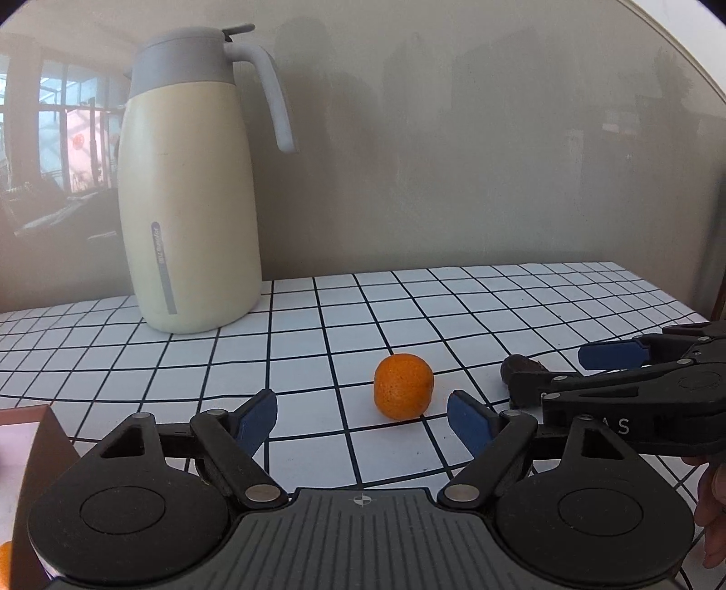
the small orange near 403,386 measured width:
35 millimeters.
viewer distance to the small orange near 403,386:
181 millimeters.
